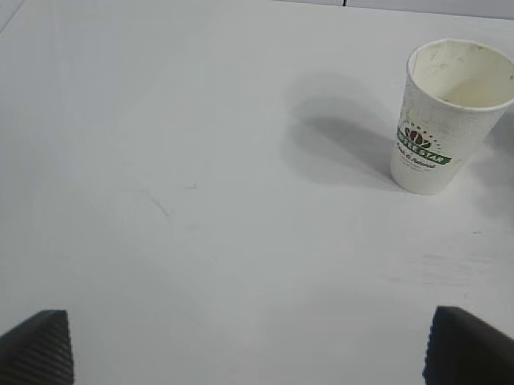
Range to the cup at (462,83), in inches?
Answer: 17.8in
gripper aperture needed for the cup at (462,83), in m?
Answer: 0.079m
